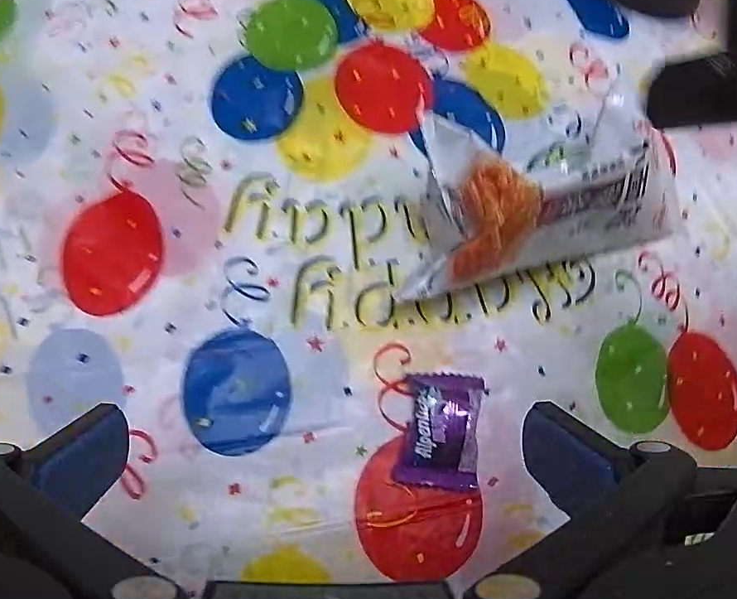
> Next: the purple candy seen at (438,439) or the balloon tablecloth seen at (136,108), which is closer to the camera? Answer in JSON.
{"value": "purple candy"}
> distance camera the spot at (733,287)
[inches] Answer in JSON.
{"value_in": 9.6}
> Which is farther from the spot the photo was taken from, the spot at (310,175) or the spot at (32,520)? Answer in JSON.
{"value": "spot at (310,175)"}
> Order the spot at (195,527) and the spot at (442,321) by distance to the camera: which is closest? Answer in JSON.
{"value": "spot at (195,527)"}
